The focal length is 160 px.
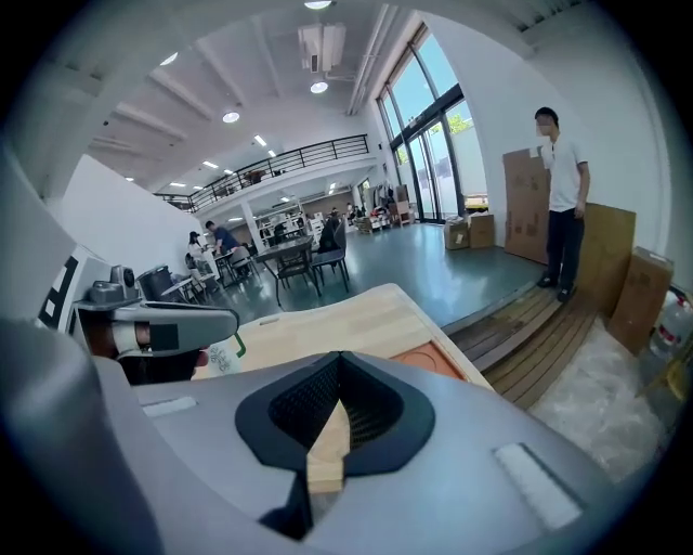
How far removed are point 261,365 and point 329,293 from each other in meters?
1.392

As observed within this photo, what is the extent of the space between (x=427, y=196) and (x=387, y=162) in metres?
1.746

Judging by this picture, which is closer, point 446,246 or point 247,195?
point 446,246

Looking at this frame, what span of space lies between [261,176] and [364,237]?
4575 millimetres

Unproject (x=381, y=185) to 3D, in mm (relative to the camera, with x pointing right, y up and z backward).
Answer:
(1139, 2774, -4715)

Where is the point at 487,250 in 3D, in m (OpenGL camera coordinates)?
(1.906, 0.312, -1.775)

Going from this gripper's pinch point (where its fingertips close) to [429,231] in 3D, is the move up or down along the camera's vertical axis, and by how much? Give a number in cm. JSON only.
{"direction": "up", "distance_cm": 98.2}

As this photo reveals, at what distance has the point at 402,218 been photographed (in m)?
4.265

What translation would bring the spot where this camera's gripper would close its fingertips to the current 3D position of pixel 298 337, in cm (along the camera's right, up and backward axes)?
(-17.6, -19.4, -49.5)

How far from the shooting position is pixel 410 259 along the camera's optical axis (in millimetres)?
2212

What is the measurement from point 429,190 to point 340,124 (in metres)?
4.185

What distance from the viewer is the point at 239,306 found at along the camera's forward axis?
2.188m

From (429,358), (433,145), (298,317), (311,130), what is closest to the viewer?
(429,358)

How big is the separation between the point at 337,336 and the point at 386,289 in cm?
34.0

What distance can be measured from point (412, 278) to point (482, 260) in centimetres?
91.9

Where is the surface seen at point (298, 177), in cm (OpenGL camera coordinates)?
(-160.9, 331.8, -501.2)

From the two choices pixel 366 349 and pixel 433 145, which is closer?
pixel 366 349

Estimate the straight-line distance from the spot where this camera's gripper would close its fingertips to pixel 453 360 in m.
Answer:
0.318

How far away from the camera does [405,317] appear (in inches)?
22.13

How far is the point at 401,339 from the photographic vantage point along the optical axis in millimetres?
471

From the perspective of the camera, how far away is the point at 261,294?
2410 mm

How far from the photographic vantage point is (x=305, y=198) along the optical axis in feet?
19.882

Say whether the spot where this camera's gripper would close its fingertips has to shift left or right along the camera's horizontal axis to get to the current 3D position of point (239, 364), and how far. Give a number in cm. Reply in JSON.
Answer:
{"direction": "left", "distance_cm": 32.2}

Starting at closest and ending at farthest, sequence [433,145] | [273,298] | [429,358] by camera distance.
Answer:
[429,358], [273,298], [433,145]

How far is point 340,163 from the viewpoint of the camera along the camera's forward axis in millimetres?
5022

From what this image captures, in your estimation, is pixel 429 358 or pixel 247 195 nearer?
pixel 429 358

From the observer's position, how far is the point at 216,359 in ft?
1.171
